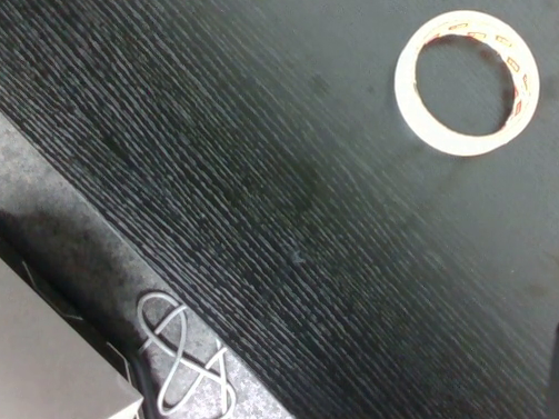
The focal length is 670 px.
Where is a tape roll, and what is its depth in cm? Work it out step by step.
Position in the image: (476, 25)
Edges: (433, 18), (498, 147)
Span in the image = √((498 − 433)² + (147 − 18)²) = 144 px
Real span ≈ 9.6 cm
Depth = focal length × real span / span in the image = 670 × 9.6 / 144 = 44.7 cm
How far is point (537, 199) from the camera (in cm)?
46.7
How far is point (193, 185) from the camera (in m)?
0.418
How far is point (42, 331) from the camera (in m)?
0.866
